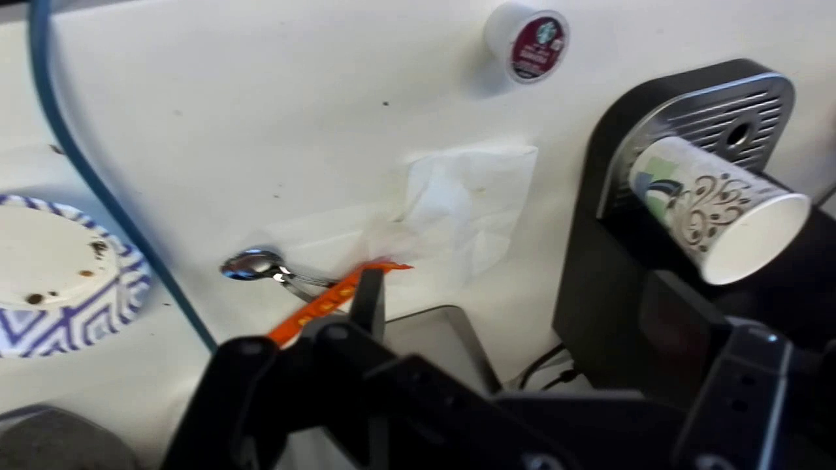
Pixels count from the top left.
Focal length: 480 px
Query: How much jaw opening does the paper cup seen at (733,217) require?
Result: For the paper cup seen at (733,217), the width is 0.081 m.
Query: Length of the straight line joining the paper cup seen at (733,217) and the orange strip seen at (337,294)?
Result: The real-world distance between the paper cup seen at (733,217) and the orange strip seen at (337,294) is approximately 0.331 m.
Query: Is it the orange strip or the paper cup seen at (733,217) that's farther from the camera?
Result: Between the orange strip and the paper cup seen at (733,217), the greater distance from the camera belongs to the orange strip.
